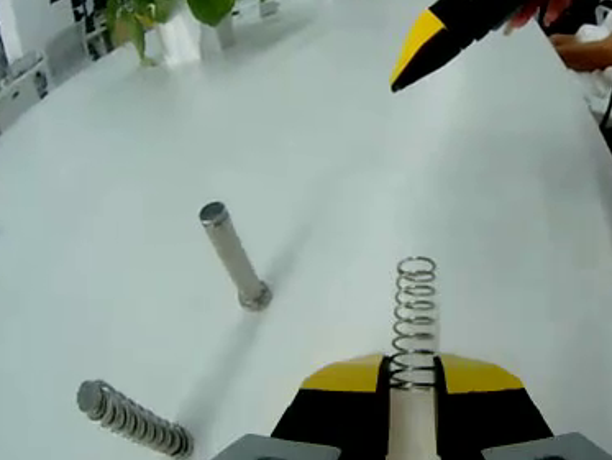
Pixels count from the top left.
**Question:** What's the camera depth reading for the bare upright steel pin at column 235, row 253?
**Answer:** Relative to the camera, the bare upright steel pin at column 235, row 253 sits at a depth of 0.146 m.

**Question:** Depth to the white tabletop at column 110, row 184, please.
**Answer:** Measured from the camera, the white tabletop at column 110, row 184 is 0.286 m away.

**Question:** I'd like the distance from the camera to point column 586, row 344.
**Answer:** The picture puts point column 586, row 344 at a depth of 0.114 m.

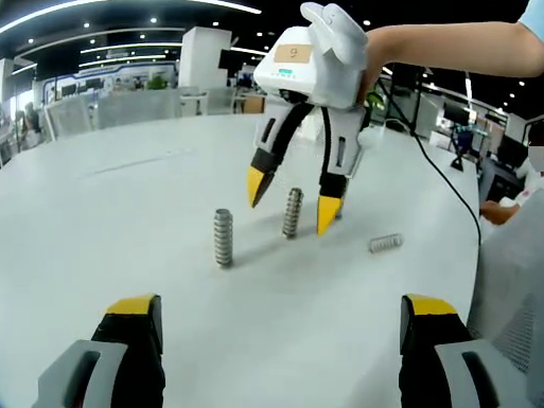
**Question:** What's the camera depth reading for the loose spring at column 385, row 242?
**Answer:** Relative to the camera, the loose spring at column 385, row 242 sits at a depth of 0.240 m.

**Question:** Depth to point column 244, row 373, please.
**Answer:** Measured from the camera, point column 244, row 373 is 0.115 m away.

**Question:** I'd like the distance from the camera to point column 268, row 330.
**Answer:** The picture puts point column 268, row 330 at a depth of 0.148 m.

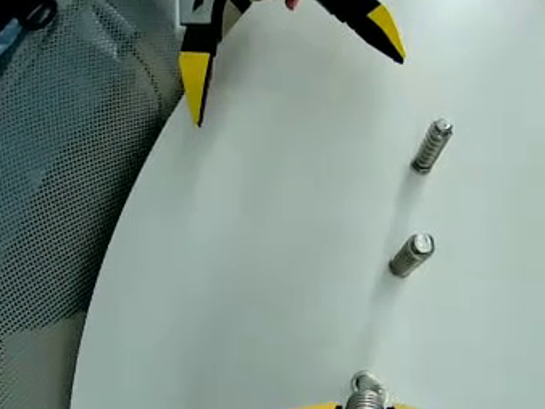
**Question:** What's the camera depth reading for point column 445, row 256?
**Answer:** Relative to the camera, point column 445, row 256 sits at a depth of 0.218 m.

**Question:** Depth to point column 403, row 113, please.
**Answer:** Measured from the camera, point column 403, row 113 is 0.271 m away.

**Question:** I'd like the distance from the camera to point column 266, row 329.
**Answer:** The picture puts point column 266, row 329 at a depth of 0.215 m.

